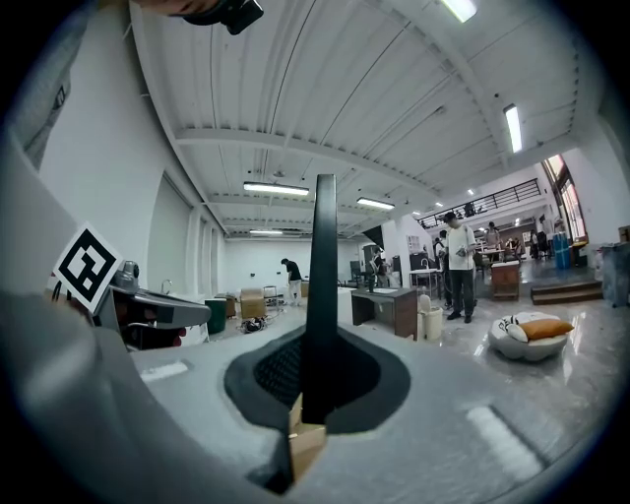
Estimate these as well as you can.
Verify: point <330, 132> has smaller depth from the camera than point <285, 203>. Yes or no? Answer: Yes
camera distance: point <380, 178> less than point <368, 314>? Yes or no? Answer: No
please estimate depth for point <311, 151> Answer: 6.2 ft
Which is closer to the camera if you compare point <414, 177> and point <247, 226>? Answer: Point <414, 177>
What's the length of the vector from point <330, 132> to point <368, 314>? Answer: 9.1 ft
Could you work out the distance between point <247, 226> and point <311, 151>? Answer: 12.3 ft
